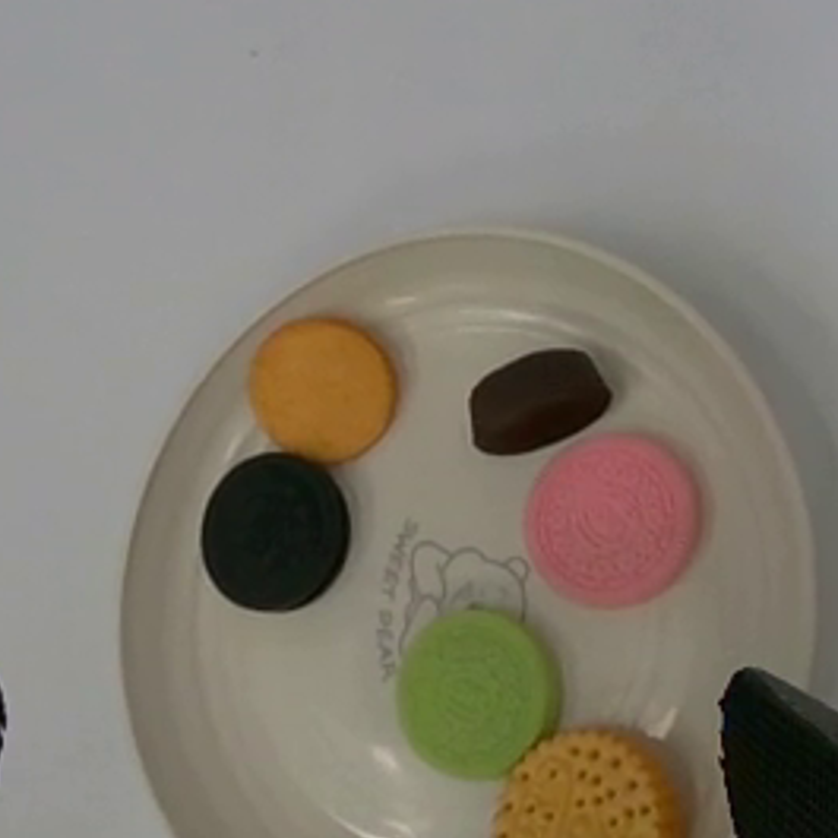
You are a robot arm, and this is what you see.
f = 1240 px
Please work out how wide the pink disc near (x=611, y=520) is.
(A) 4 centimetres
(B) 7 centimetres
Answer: A
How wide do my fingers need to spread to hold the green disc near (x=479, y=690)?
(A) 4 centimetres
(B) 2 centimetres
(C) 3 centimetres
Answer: A
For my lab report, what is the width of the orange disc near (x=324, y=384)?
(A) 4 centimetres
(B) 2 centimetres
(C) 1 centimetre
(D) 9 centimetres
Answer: A
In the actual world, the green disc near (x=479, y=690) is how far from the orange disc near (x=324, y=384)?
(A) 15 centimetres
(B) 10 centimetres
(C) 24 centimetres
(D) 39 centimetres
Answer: B
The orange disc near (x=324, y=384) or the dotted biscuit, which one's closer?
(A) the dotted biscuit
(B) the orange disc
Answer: A
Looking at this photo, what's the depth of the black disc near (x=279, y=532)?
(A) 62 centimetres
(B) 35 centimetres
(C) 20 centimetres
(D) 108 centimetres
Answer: B
